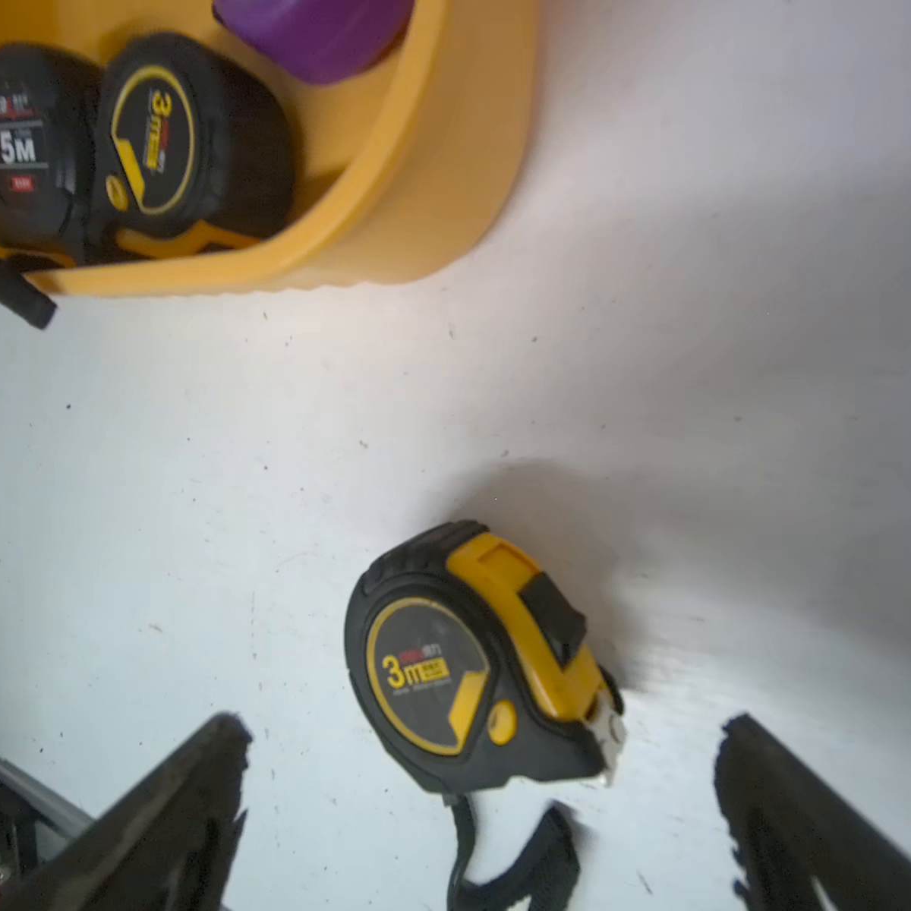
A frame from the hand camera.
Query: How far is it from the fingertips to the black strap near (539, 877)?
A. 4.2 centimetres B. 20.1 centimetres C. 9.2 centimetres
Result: C
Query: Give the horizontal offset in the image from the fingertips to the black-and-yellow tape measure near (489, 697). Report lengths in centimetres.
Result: right: 0.4 centimetres
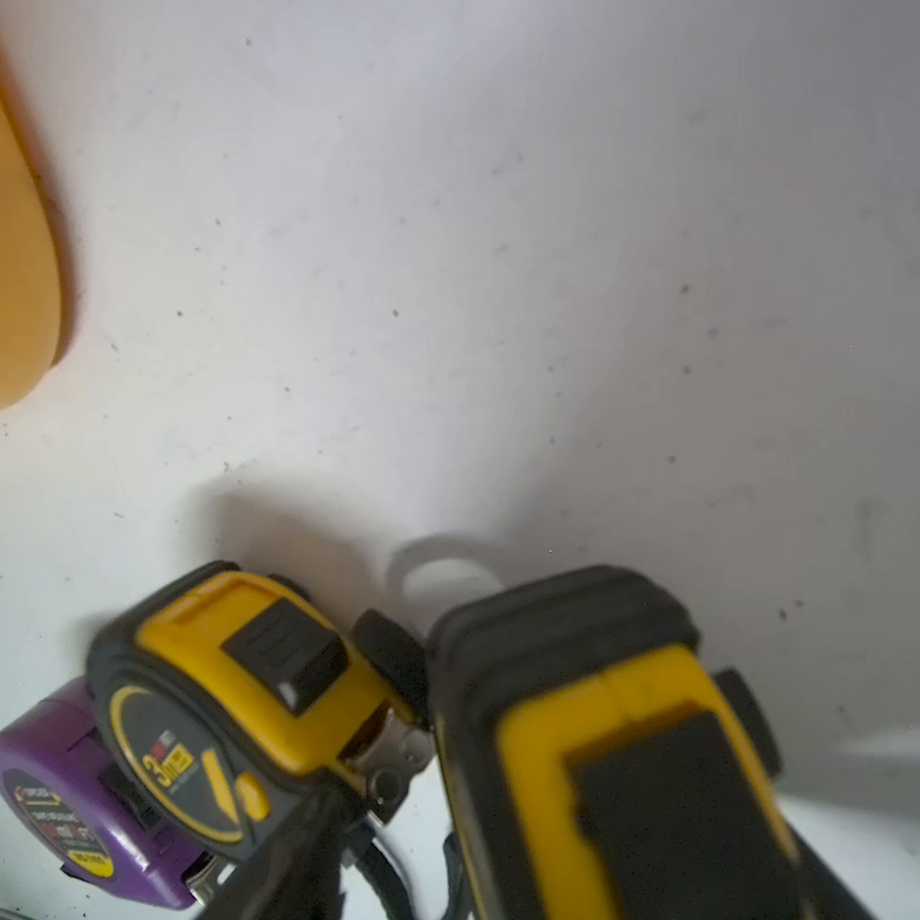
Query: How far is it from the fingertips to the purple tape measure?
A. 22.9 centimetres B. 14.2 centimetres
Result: B
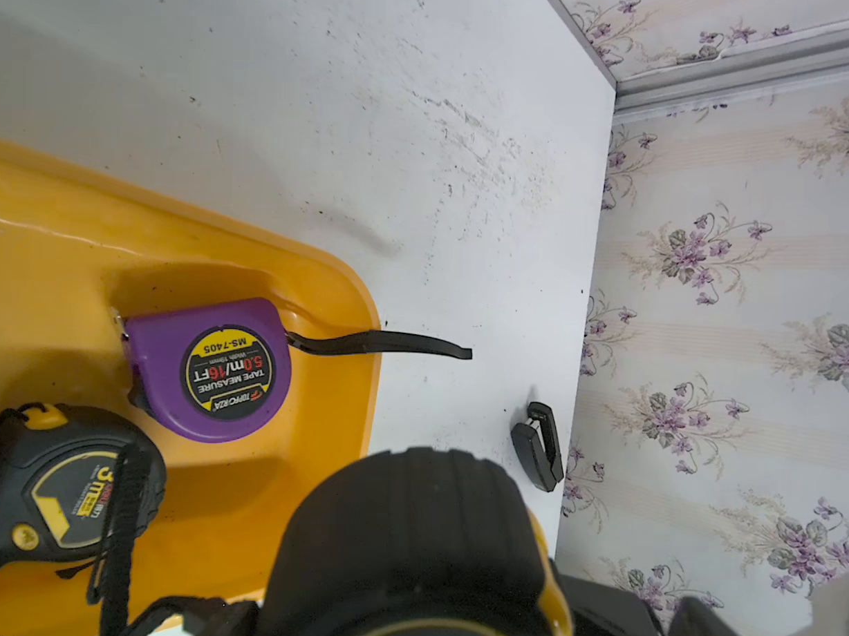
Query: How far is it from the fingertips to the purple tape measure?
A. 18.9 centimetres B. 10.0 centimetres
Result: A
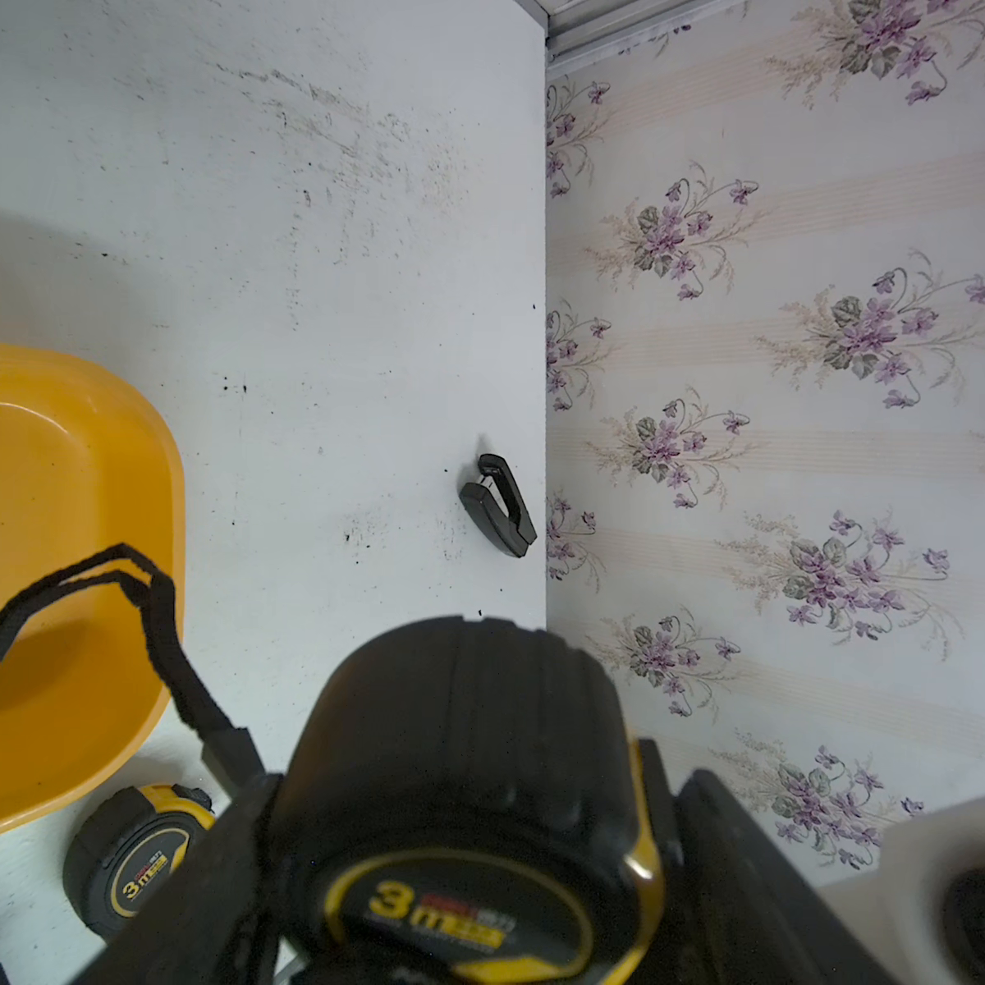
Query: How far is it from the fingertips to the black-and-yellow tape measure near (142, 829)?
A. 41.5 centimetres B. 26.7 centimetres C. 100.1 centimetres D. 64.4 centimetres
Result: B
